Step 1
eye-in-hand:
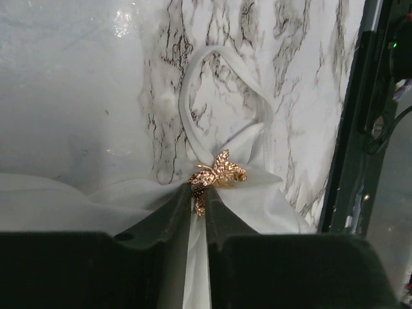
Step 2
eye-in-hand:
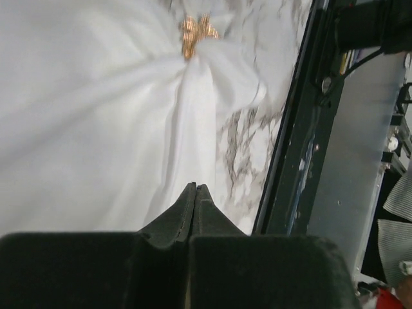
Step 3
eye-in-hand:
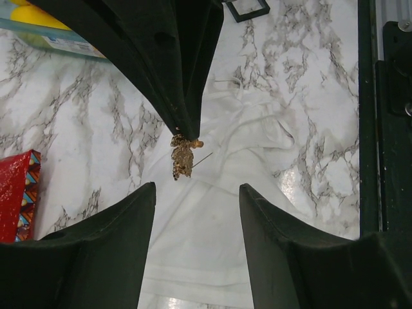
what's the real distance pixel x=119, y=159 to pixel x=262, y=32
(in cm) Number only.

34.9

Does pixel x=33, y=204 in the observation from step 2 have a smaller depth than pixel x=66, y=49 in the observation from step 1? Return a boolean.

False

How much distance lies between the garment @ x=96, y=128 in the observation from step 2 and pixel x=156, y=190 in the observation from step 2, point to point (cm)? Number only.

7.0

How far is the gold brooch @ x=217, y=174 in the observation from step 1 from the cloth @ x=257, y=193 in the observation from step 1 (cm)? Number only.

2.8

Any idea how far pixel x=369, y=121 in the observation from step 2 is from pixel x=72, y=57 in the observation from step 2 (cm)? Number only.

63.6

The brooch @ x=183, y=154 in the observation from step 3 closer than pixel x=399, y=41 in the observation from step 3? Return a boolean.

True

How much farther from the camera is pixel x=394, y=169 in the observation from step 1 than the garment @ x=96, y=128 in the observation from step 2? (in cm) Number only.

24.4

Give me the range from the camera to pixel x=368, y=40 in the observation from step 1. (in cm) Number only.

27.8

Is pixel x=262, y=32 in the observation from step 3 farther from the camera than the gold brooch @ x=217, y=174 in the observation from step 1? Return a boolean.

True

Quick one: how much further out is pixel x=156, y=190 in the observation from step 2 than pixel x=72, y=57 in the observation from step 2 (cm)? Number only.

5.6

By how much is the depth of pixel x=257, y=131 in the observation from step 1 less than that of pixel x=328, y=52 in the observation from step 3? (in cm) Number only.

27.5

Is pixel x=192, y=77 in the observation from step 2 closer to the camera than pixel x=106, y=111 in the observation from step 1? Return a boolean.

False

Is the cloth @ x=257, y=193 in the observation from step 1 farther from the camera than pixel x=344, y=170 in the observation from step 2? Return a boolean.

False

